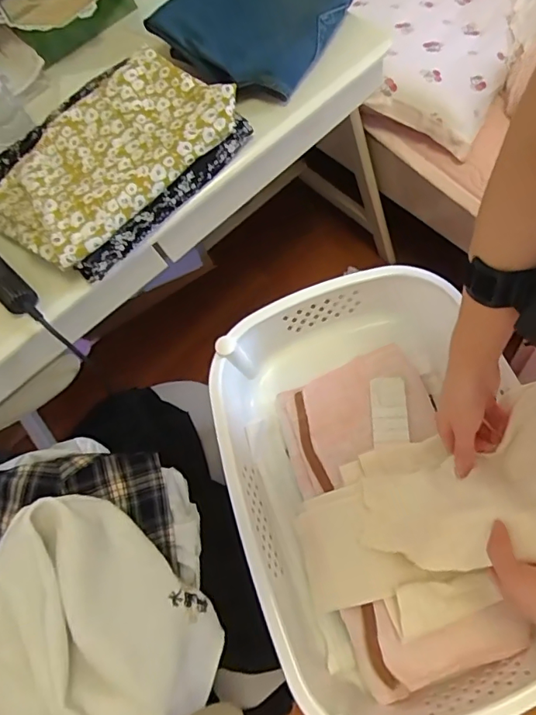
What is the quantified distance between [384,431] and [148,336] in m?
0.886

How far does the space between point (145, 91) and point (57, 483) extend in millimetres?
538

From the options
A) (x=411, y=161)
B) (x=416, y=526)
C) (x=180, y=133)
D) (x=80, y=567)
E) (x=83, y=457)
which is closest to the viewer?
(x=416, y=526)

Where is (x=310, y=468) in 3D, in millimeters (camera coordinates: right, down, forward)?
(52, 124, 584)

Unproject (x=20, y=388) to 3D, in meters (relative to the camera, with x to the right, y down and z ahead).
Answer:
(-0.328, 0.036, 0.713)

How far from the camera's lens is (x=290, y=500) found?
1.965 feet

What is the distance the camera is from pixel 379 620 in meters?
0.501

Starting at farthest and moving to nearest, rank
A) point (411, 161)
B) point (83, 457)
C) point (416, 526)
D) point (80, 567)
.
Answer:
point (411, 161), point (83, 457), point (80, 567), point (416, 526)

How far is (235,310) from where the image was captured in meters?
1.416

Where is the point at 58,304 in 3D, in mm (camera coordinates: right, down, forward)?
(-253, -69, 633)

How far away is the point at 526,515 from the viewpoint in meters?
0.419

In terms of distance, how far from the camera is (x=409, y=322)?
651 mm

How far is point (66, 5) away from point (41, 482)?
68.1cm

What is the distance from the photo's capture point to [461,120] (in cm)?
82.7

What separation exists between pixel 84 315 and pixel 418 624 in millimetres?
538

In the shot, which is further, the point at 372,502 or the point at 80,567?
the point at 80,567

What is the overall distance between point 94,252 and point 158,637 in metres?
0.484

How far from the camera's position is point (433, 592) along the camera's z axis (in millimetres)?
498

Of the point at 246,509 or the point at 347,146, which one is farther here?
the point at 347,146

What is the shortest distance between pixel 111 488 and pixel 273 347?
1.009 ft

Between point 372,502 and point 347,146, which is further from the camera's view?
point 347,146

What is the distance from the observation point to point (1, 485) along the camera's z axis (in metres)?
0.720

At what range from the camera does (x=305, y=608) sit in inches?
21.99
